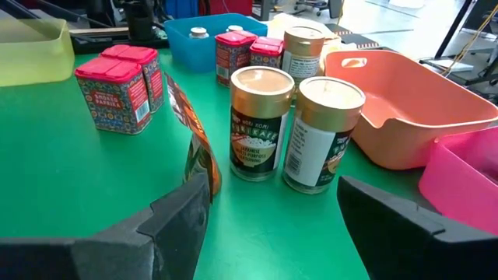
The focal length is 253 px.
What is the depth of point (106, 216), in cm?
23.7
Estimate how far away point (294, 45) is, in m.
0.34
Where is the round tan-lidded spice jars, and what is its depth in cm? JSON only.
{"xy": [314, 138], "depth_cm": 22.0}
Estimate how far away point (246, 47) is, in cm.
40.5
